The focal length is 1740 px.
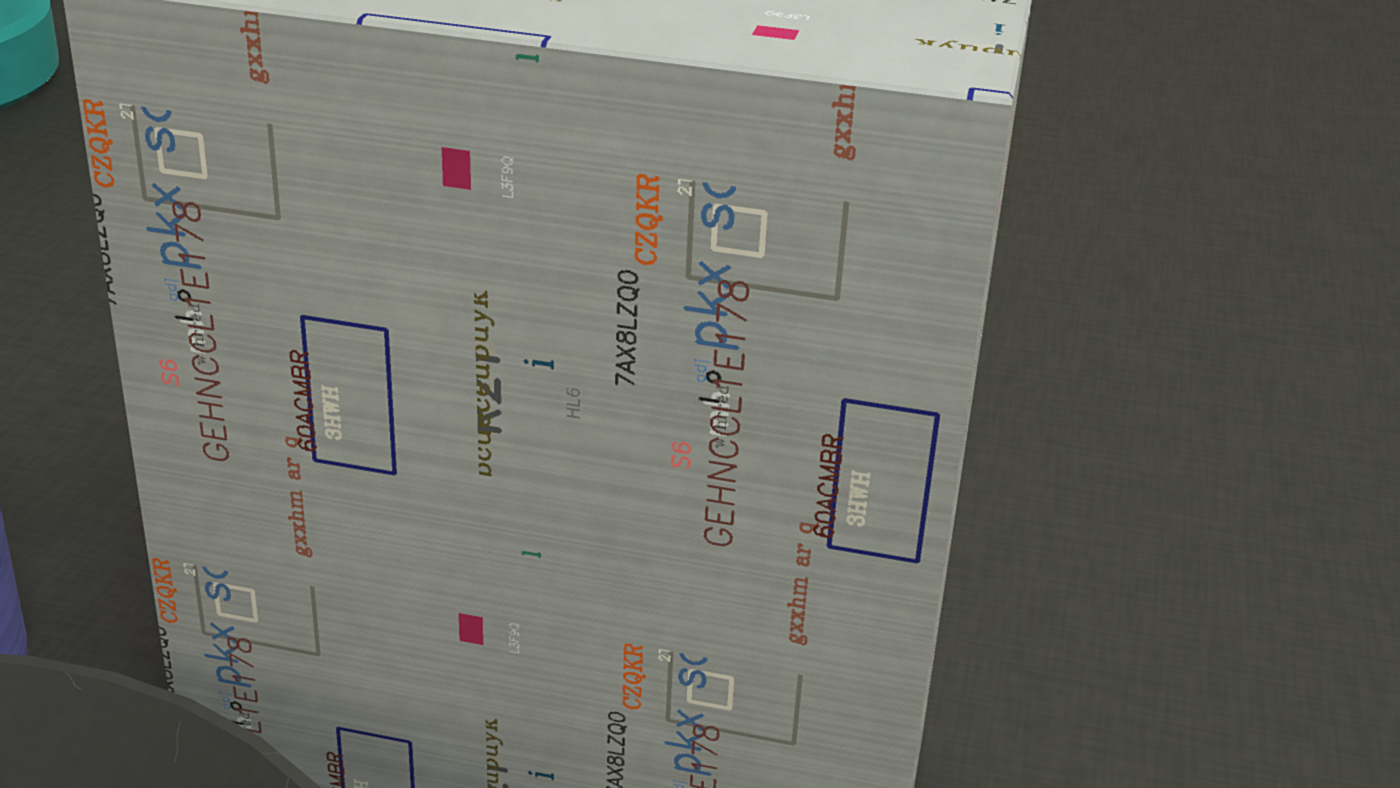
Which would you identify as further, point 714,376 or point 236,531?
point 236,531

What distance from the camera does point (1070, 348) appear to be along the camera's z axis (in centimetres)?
62.8

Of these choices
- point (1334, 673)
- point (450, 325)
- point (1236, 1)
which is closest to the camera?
point (450, 325)

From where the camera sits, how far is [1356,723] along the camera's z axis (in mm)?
462

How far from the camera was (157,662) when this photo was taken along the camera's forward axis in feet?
1.515

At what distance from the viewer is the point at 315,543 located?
374mm

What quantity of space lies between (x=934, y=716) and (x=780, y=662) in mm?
109

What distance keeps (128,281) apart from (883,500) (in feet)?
0.517

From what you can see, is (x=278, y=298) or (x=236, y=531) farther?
(x=236, y=531)

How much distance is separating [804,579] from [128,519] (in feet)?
0.827

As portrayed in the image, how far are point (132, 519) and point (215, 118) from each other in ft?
0.732

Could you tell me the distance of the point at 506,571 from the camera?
367 millimetres

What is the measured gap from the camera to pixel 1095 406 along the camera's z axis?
0.595 meters

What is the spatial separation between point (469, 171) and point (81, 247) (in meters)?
0.392

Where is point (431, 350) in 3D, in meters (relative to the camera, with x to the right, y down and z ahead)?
(-0.053, -0.009, 0.342)

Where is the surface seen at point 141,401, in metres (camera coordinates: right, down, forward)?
(-0.117, 0.002, 0.365)

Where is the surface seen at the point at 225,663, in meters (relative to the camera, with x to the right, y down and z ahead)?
(-0.109, 0.062, 0.399)

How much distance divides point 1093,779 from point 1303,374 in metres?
0.238

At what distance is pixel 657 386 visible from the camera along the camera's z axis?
0.335 meters

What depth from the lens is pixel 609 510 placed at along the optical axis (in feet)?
1.156

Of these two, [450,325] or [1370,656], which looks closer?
[450,325]

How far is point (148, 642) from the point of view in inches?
18.44

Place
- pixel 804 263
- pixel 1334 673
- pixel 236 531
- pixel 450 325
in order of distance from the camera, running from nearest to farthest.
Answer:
pixel 804 263 < pixel 450 325 < pixel 236 531 < pixel 1334 673
